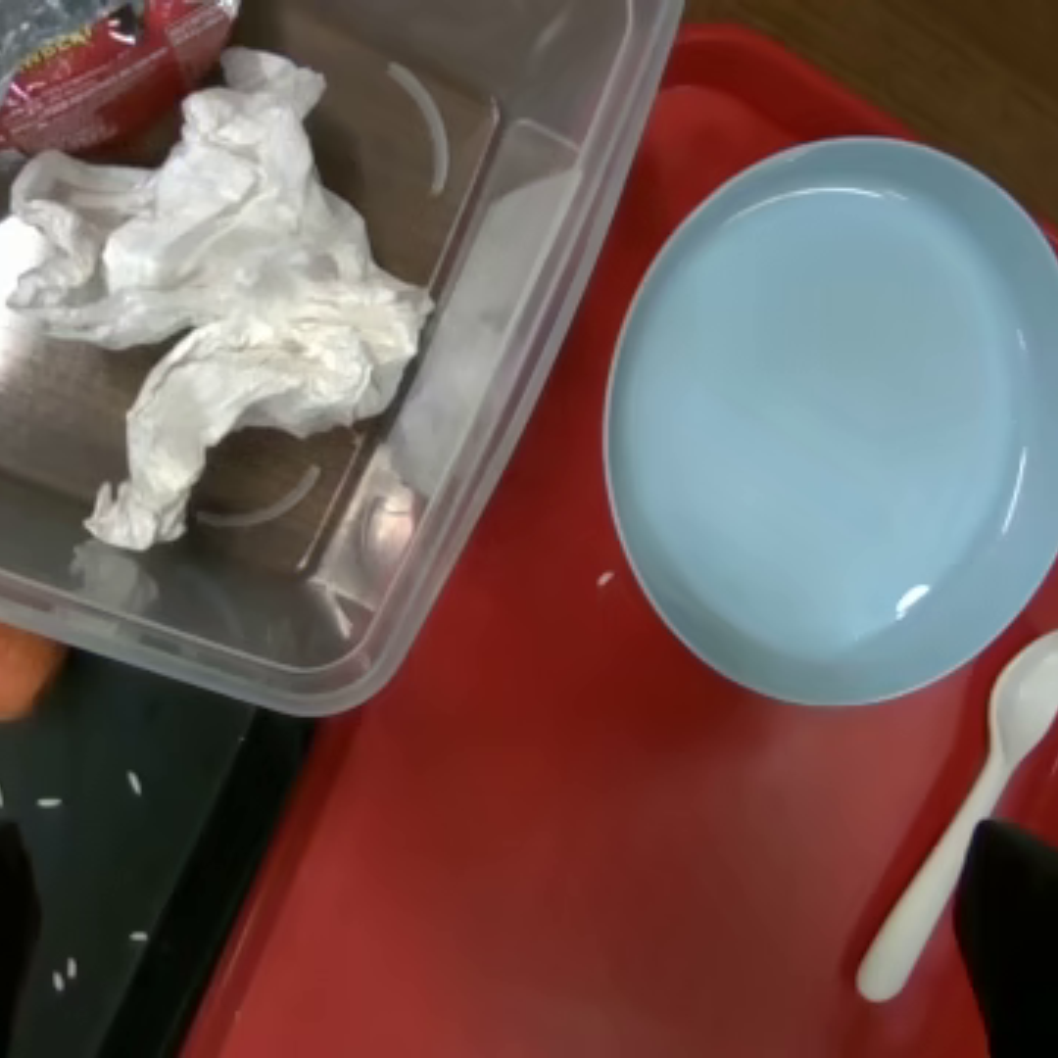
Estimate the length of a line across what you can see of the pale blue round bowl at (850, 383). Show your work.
Physical size ≈ 18.6 cm
Edges: (849, 139), (849, 703)
Size in the image = 703 − 139 = 564 px
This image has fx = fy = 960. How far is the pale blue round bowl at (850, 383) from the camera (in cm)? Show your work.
Distance = focal length × physical size / size in the image = 960 × 18.6 / 564 = 31.7 cm
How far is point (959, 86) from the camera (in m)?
0.332
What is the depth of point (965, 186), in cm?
31.4
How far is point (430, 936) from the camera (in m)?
0.313
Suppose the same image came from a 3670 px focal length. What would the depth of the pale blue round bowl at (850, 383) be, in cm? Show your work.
Distance = focal length × physical size / size in the image = 3670 × 18.6 / 564 = 121.0 cm
